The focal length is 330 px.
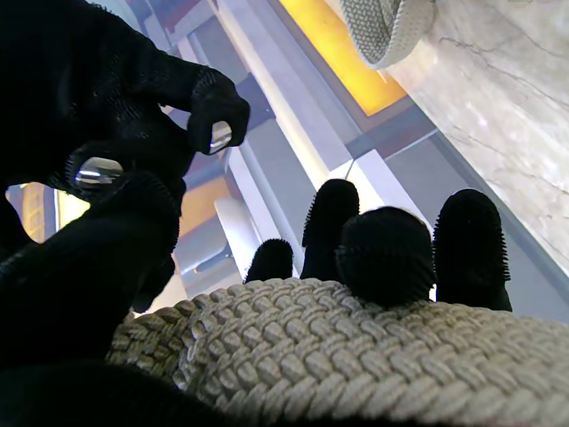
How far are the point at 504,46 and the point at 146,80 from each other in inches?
8.45

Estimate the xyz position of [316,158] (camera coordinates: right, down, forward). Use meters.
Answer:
(0.048, -0.080, 0.491)

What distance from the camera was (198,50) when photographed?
0.68 m

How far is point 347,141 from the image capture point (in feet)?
1.59

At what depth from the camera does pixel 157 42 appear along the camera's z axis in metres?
0.74

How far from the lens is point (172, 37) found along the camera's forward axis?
0.72 m

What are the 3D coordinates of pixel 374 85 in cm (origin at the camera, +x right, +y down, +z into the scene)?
(13.8, -19.4, 50.4)

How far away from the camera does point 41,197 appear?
0.71m

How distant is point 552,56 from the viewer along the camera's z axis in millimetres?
172

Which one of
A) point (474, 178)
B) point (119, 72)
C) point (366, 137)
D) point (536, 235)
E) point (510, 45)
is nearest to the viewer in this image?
point (119, 72)

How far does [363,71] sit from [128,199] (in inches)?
20.22

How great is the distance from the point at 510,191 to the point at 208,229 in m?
0.40

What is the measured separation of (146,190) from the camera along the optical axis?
0.286 feet

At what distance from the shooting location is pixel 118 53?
0.477 feet

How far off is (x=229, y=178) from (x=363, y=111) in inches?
9.02

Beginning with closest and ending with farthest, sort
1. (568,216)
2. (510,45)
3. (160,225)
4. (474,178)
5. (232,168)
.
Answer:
(160,225) → (510,45) → (568,216) → (474,178) → (232,168)

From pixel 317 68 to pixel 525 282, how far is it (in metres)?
0.43

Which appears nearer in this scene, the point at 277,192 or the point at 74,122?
the point at 74,122

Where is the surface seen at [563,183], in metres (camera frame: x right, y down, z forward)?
(0.209, -0.023, 0.234)

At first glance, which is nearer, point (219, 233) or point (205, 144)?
point (205, 144)

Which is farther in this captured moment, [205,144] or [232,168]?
[232,168]

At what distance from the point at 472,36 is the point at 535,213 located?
18.7 centimetres

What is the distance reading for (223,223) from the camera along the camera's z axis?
50.8cm
